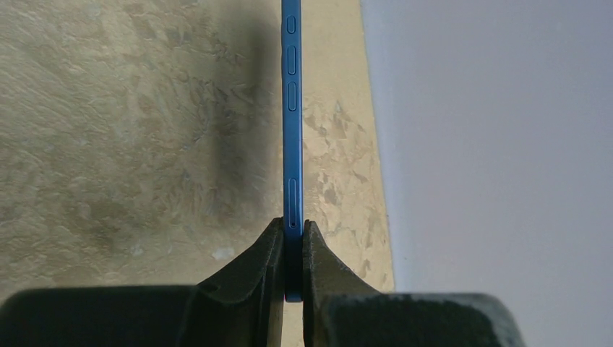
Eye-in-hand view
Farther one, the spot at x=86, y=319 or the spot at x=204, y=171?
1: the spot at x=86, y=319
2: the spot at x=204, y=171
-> 2
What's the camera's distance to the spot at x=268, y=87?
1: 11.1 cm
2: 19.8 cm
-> 2
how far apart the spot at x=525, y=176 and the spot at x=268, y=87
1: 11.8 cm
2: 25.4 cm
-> 2
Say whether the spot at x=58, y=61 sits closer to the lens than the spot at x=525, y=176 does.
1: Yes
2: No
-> 1
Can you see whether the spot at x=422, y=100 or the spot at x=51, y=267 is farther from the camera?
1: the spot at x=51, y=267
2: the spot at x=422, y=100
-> 2
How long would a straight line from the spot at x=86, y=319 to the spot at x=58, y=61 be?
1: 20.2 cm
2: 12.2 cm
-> 2
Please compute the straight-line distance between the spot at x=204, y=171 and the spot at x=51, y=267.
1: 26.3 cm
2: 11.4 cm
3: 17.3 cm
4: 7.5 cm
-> 4
